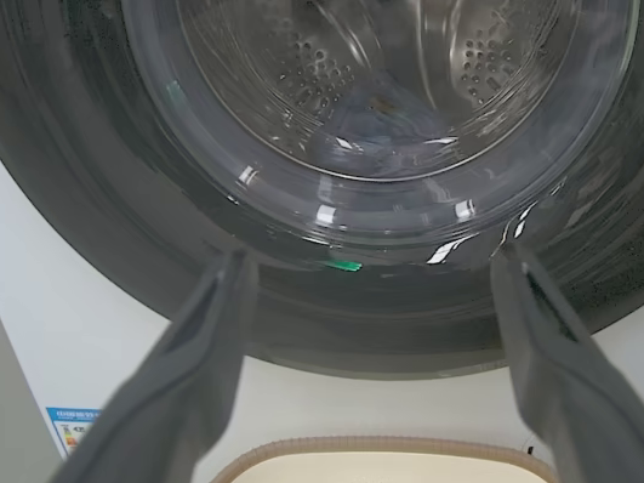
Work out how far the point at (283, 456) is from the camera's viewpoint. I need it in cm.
About 48.2 cm.
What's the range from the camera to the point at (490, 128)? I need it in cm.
About 37.4 cm.
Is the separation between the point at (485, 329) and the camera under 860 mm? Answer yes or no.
Yes.
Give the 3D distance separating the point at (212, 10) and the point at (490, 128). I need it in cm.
About 19.3 cm.
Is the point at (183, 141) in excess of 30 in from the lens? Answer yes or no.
No.
